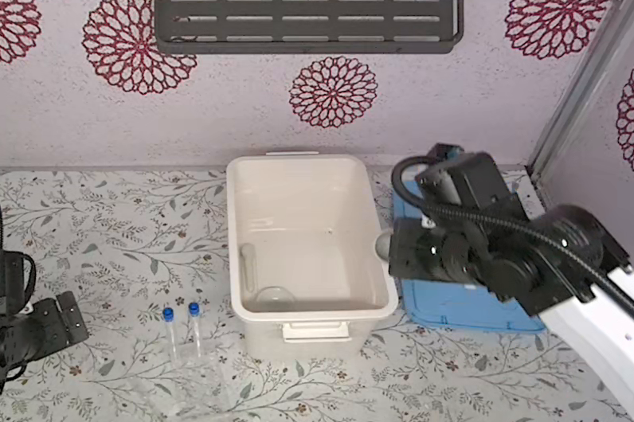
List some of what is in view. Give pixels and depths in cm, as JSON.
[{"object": "large white porcelain bowl", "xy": [274, 297], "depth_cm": 102.1}]
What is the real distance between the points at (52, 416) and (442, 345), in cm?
63.4
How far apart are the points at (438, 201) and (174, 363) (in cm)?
55.6
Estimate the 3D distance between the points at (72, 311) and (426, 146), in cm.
84.9
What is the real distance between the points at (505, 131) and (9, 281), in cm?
101.9
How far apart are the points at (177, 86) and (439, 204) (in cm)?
71.7
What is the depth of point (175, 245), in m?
1.120
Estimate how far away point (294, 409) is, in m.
0.915
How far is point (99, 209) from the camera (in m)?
1.178
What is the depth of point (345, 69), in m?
1.114
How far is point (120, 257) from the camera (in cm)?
110.1
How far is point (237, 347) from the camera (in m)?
0.978
